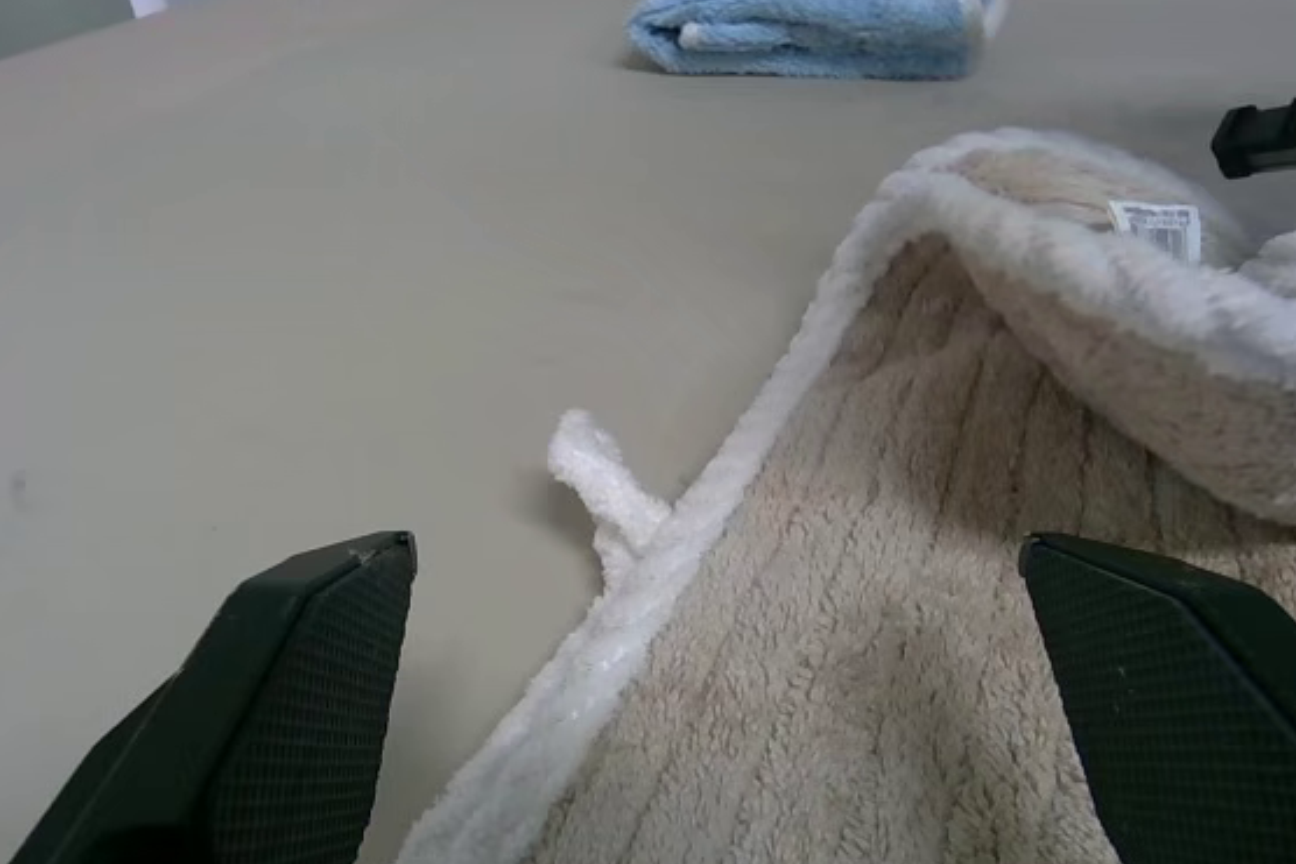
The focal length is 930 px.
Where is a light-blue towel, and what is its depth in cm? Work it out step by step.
Pixel: (898, 5)
Opposite edges: (639, 4), (1005, 4)
Size in the image = 1005 - 639 = 366 px
Actual size: about 17.1 cm
Depth = focal length * actual size / size in the image = 930 * 17.1 / 366 = 43.5 cm
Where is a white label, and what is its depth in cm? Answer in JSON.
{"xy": [1168, 227], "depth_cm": 16.0}
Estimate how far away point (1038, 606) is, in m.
0.099
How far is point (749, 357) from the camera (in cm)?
22.3
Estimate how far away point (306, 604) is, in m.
0.075
